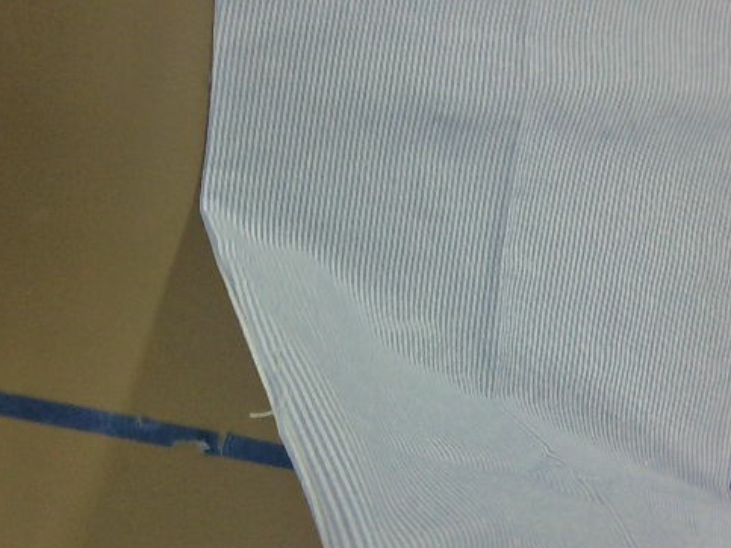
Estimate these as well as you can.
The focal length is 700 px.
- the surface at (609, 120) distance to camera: 31.6 cm.
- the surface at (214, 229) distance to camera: 28.7 cm.
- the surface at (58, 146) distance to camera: 27.6 cm.
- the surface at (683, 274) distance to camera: 33.1 cm.
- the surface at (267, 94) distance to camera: 28.9 cm.
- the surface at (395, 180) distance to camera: 30.1 cm.
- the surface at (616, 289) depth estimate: 32.5 cm.
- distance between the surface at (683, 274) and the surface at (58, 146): 27.9 cm.
